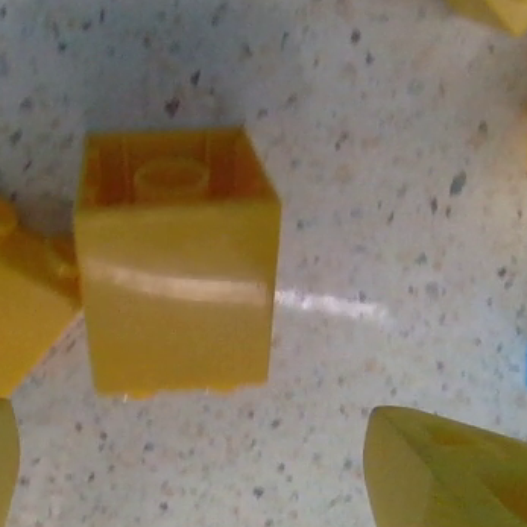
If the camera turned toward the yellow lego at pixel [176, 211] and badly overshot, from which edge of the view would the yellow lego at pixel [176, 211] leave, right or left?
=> Right
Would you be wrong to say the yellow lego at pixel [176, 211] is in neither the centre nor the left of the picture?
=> Yes
